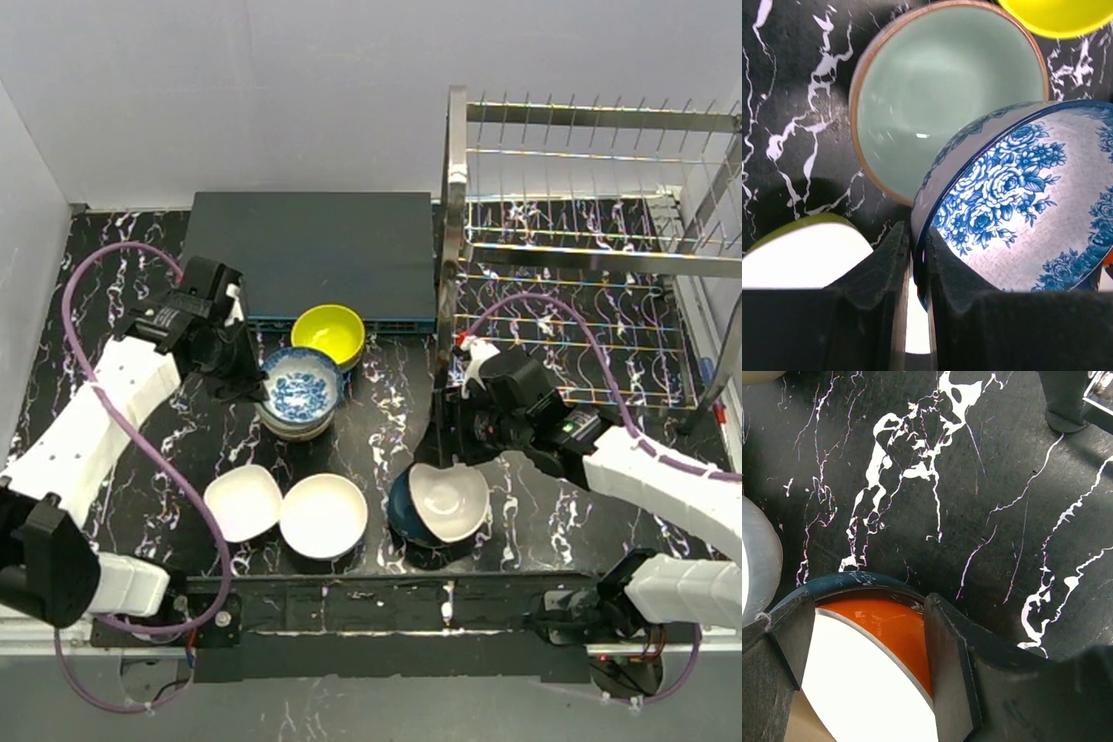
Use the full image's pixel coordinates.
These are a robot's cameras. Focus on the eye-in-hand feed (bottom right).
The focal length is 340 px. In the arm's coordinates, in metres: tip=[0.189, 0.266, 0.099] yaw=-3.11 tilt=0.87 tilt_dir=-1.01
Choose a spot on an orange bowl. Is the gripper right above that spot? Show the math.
Orange bowl: pixel (888, 626)
Spot straight below the gripper: (881, 593)
Error right in the picture ~ 0.012 m
Error up in the picture ~ -0.010 m
Picture right, in the arm's axes = (cos(yaw), sin(yaw)) = (cos(-3.11), sin(-3.11)) = (-1.000, -0.032)
Picture up, in the arm's axes = (-sin(yaw), cos(yaw)) = (0.032, -1.000)
Move = error right * picture right + error up * picture up = 0.012 * (-1.000, -0.032) + (-0.010) * (0.032, -1.000) = (-0.012, 0.010) m
New position = tip + move = (0.189, 0.266) + (-0.012, 0.010) = (0.177, 0.276) m
Distance to move = sqrt((-0.012)**2 + 0.010**2) = 0.016 m
Lined up (within 0.02 m)? 0.016 < 0.02, so yes
